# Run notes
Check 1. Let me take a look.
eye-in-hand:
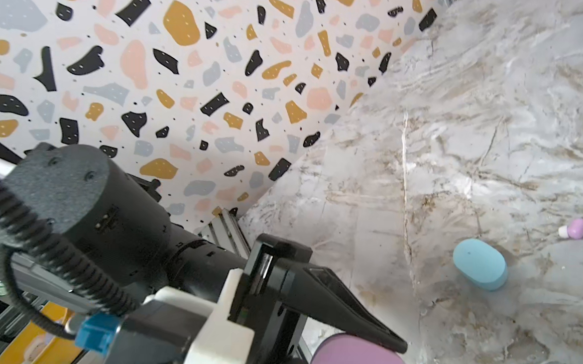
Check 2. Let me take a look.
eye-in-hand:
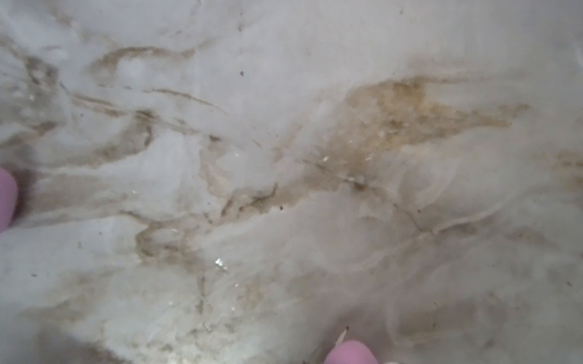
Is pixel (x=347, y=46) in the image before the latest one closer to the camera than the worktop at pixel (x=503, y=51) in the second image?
nope
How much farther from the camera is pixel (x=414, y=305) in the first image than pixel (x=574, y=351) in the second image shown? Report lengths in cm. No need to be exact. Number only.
29
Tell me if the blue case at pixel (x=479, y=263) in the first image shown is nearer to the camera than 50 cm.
yep
